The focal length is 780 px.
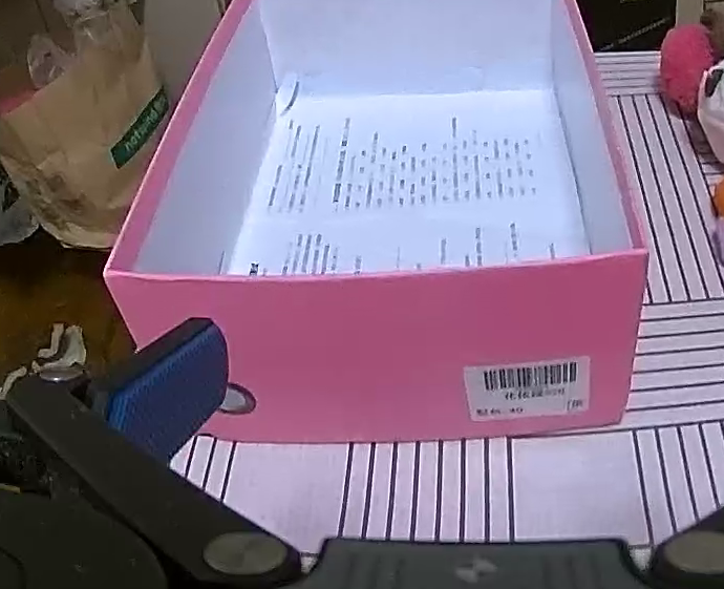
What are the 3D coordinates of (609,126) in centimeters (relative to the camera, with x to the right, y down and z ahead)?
(10.5, -7.0, 31.7)

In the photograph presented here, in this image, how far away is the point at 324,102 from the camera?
54.7 centimetres

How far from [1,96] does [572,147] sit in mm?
1045

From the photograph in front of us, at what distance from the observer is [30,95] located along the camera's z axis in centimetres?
114.8

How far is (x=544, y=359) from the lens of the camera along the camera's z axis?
0.983 feet

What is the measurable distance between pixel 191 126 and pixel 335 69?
176mm

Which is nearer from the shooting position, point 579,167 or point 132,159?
point 579,167

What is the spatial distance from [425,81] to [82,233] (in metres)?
0.876

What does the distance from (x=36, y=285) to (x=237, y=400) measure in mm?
1305

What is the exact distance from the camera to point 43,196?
1184 millimetres

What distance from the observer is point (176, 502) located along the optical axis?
0.078 m

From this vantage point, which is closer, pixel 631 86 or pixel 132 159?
pixel 631 86

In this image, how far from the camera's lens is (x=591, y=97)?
0.343 metres

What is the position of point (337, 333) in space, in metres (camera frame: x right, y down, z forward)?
(-0.009, 0.015, 0.297)

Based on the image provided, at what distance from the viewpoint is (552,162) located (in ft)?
1.534

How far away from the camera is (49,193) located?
46.36 inches

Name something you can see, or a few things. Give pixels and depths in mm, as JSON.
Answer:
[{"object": "red pompom", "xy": [687, 55], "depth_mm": 459}, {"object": "open pink box", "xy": [378, 325], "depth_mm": 291}]

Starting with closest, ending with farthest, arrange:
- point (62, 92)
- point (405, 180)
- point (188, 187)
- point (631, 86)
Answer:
point (188, 187), point (405, 180), point (631, 86), point (62, 92)
